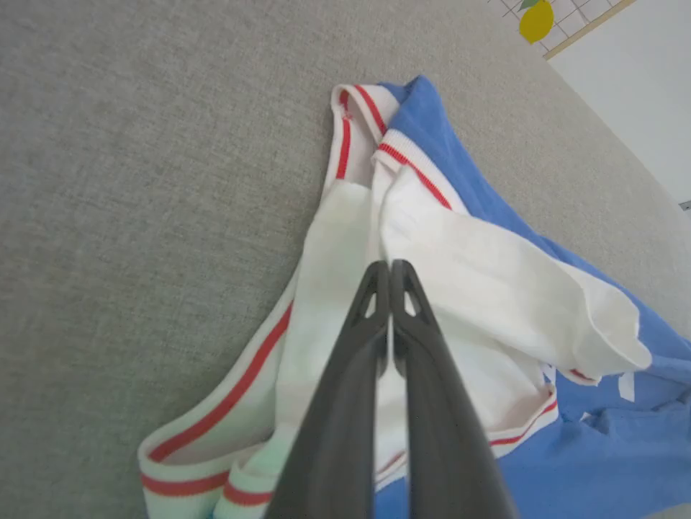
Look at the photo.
### Estimate the distance that separates the surface at column 486, row 135 and the surface at column 39, row 242. Reply in plain English.
Going straight from the surface at column 486, row 135 to the surface at column 39, row 242 covers 9.2 in.

### Now find how far the surface at column 160, row 401 is from the surface at column 103, row 79. Reply in plain English.
The Euclidean distance from the surface at column 103, row 79 to the surface at column 160, row 401 measures 4.4 in.

### Let me know the depth of the surface at column 530, row 386. Reply in plain English.
From the viewpoint of this photo, the surface at column 530, row 386 is 6.8 in away.

### Please tell me the depth of the surface at column 160, row 401 as seen from the camera. Reply in plain English.
The surface at column 160, row 401 appears at a camera distance of 4.7 in.

### Distance of the surface at column 287, row 135 from the lens? Reply in plain English.
The surface at column 287, row 135 sits 6.0 in from the camera.

### How far back from the lens is the surface at column 103, row 79? Reply in plain English.
The depth at the surface at column 103, row 79 is 4.9 in.

### I'm trying to tell which is farther from the camera, the surface at column 486, row 135 or the surface at column 119, row 96. Reply in plain English.
Comparing the surface at column 119, row 96 and the surface at column 486, row 135, the more distant object is the surface at column 486, row 135.

